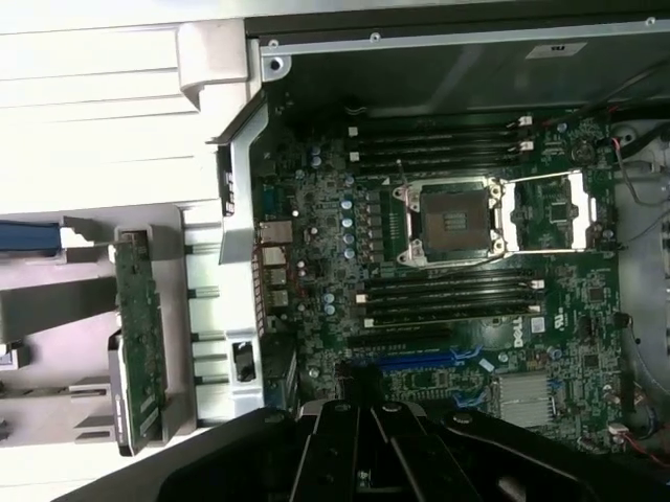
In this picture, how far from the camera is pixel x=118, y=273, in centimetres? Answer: 28 centimetres
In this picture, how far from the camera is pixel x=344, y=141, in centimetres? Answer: 35 centimetres
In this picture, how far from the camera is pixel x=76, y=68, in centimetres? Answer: 36 centimetres
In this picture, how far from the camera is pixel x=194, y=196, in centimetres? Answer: 36 centimetres
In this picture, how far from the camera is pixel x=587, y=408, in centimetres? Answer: 36 centimetres
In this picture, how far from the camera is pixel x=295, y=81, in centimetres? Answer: 25 centimetres
